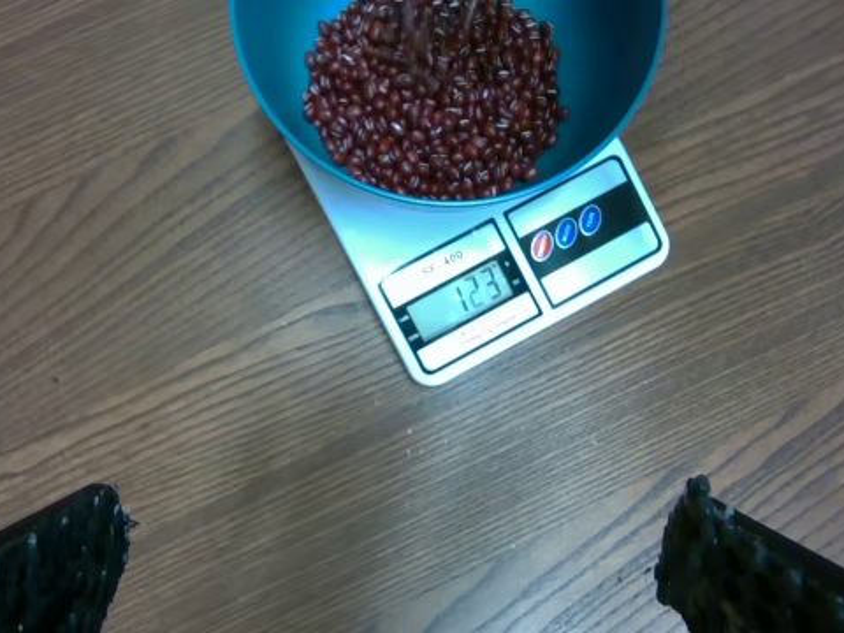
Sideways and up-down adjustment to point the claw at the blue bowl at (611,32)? Right: 3.6 inches, then up: 3.0 inches
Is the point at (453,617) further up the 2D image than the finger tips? No
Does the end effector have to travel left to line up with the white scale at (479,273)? No
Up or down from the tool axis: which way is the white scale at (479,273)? Down
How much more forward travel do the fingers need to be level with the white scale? 7.9 inches
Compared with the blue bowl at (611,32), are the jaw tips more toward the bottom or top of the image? Bottom
